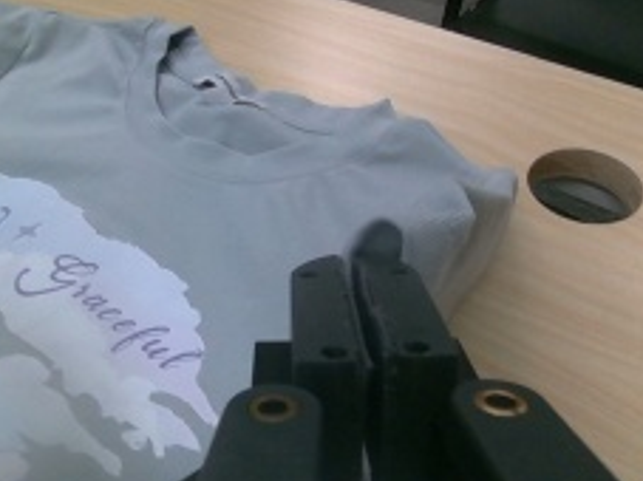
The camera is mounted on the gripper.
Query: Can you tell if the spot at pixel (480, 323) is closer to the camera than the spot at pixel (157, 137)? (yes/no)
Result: Yes.
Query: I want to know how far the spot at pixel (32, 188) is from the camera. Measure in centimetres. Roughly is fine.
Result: I'd say 29 cm.
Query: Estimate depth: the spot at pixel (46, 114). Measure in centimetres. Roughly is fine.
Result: 34 cm, roughly.
